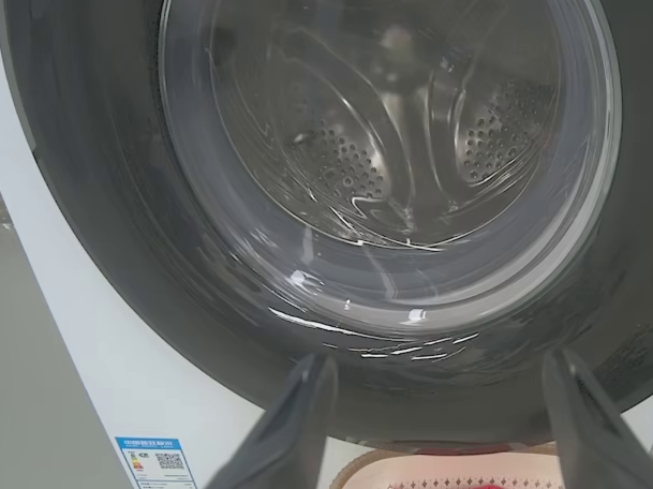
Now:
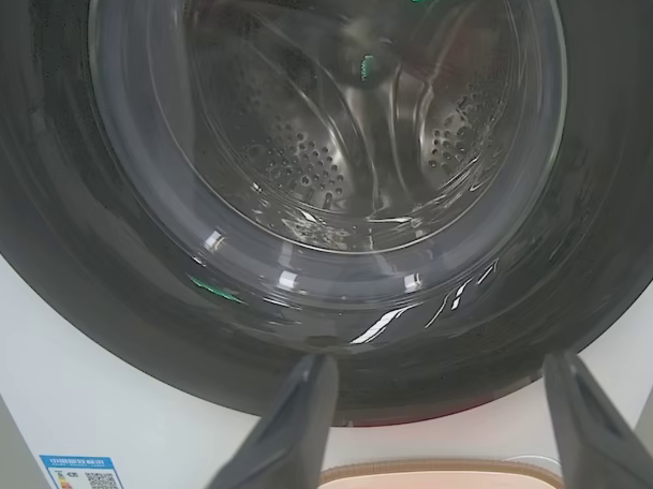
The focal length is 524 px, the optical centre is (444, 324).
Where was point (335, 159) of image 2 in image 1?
[373, 161]
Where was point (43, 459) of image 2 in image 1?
[118, 441]
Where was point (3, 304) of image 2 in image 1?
[89, 302]
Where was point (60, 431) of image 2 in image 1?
[135, 417]
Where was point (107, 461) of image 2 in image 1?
[175, 442]
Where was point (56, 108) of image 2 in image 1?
[138, 130]
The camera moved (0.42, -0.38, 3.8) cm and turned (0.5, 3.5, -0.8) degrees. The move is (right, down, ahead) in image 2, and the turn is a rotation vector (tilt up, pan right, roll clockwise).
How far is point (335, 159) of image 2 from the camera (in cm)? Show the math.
In image 1: (373, 161)
Lens distortion: small
Corrected for the turn = (373, 161) rotated by (-0.5, -3.5, 0.8) degrees = (343, 163)
Disparity in x = 343 − 335 = 8 px, too small to triangulate
Depth by eye ≈ 41.7 cm
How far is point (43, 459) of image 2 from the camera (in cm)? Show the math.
In image 1: (118, 441)
Lens distortion: too large to triangulate
Depth by eye ≈ 51.5 cm
